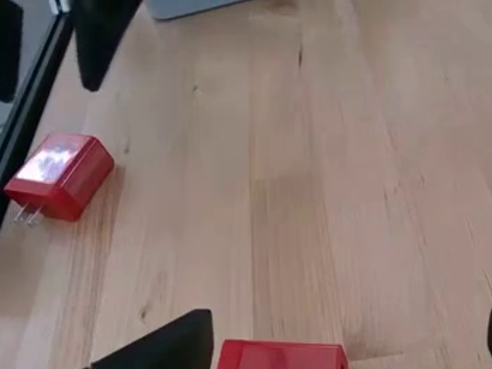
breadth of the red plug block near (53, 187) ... 6.6 cm
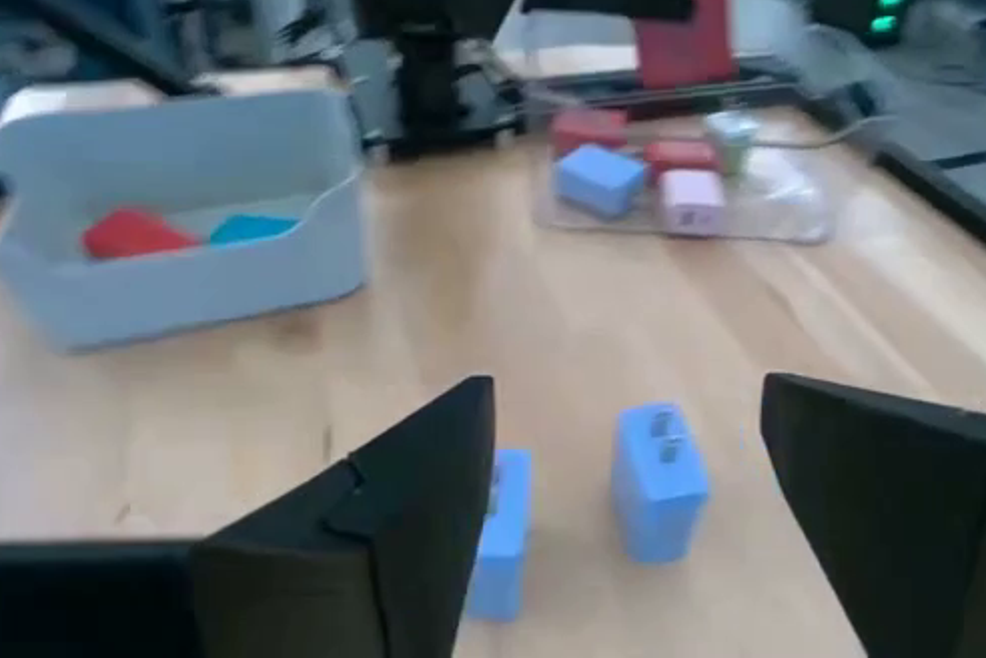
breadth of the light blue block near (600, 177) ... 6.5 cm
